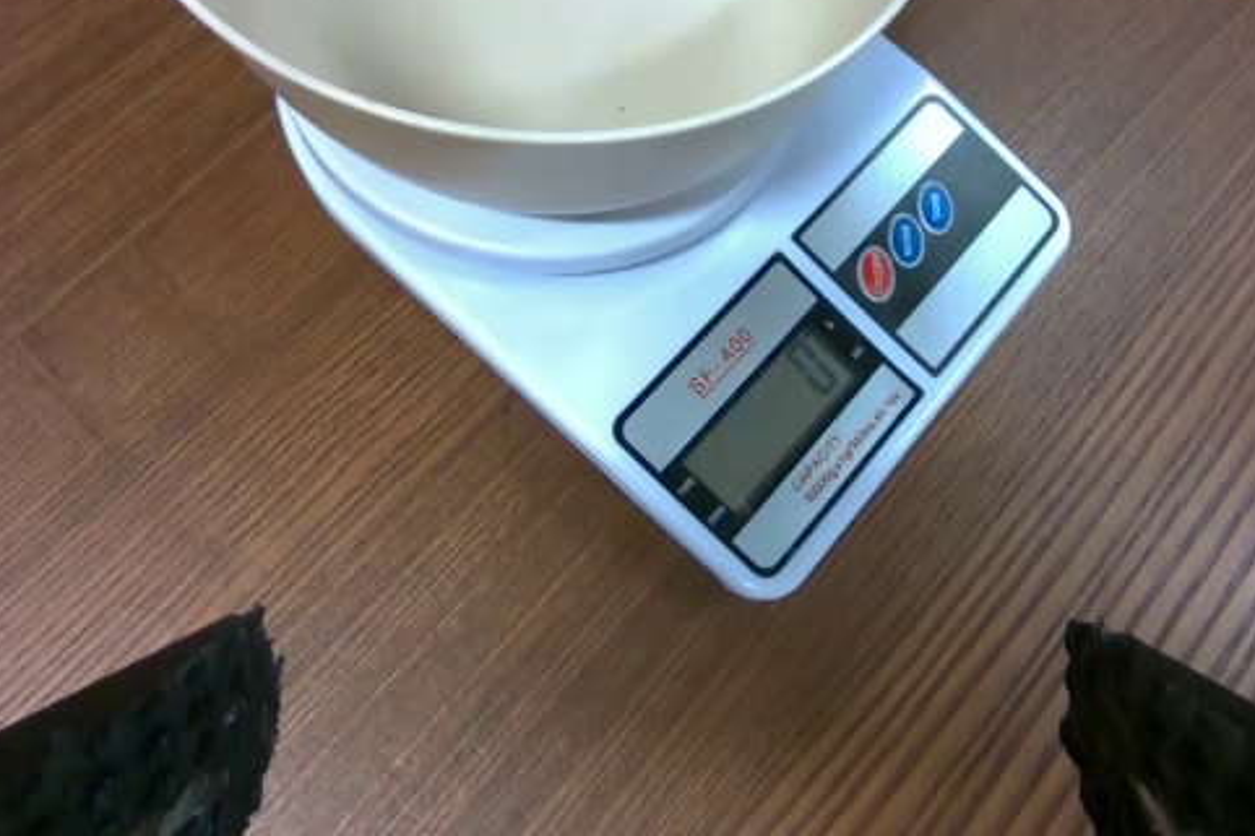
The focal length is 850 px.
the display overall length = 0.050 m.
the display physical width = 0.020 m.
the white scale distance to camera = 0.223 m.
